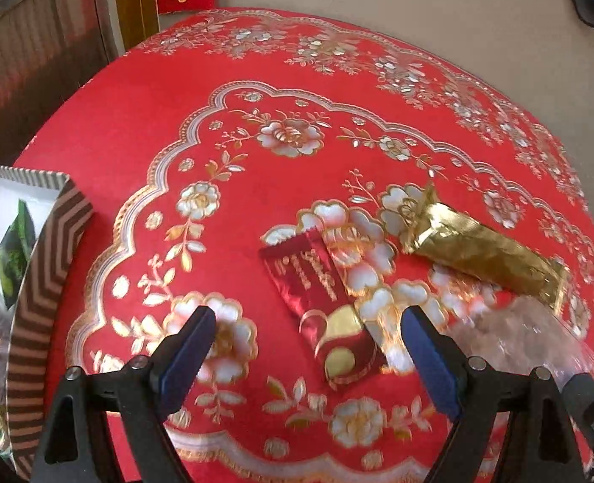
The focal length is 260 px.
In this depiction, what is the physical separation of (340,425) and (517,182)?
29.4cm

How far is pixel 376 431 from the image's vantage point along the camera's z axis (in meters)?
0.104

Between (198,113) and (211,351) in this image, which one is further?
(198,113)

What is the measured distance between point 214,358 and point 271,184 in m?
0.106

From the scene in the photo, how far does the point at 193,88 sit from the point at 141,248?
0.529ft

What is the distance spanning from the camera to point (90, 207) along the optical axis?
0.129m

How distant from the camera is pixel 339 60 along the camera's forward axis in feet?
0.832

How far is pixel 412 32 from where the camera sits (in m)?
0.323

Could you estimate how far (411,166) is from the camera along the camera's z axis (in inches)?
7.30

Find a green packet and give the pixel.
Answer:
[13,253]

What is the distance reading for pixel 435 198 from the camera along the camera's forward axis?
0.430 feet

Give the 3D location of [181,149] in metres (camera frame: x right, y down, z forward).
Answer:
(-0.083, -0.065, 0.165)

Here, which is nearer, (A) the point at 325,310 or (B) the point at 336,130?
(A) the point at 325,310

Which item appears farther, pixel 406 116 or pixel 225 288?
pixel 406 116

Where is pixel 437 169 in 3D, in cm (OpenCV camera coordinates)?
(11.7, -6.0, 18.9)

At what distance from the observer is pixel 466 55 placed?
0.315 meters

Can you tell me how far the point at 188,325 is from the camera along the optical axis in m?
0.093

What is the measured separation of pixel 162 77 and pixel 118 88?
2.16 inches
